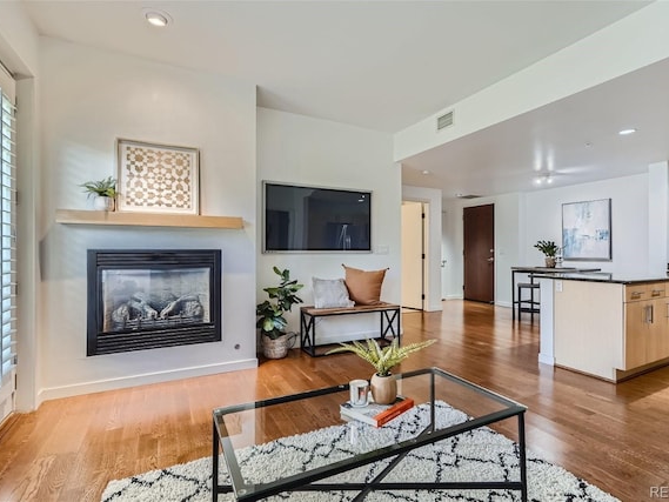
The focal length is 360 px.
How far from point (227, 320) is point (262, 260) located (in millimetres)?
804

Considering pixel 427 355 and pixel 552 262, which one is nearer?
pixel 427 355

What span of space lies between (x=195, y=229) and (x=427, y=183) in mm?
4375

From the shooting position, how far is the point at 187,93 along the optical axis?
10.7ft

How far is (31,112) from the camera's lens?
2608mm

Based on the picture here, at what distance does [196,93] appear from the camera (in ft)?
10.8

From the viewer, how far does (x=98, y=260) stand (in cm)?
291

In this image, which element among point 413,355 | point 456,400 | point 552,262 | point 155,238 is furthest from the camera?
point 552,262

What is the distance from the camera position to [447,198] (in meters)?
8.48

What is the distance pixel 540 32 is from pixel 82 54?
3.42m

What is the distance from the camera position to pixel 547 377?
3100 millimetres

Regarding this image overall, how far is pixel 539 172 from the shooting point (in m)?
5.42

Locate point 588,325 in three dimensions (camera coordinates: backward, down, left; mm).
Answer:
(-3180, 663, -2279)

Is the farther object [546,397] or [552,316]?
[552,316]

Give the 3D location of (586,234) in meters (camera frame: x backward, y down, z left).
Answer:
(-6.12, -0.29, -4.35)

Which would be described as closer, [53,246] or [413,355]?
[53,246]

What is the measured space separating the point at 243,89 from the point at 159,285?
1.93 m

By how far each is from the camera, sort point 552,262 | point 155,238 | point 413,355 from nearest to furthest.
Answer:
point 155,238 < point 413,355 < point 552,262

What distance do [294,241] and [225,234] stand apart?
3.02ft

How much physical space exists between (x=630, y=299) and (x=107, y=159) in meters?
4.43

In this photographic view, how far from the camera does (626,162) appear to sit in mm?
4785

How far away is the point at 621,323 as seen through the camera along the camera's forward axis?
2.93 metres

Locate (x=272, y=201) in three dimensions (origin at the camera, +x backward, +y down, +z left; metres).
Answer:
(-4.01, -0.54, 0.67)
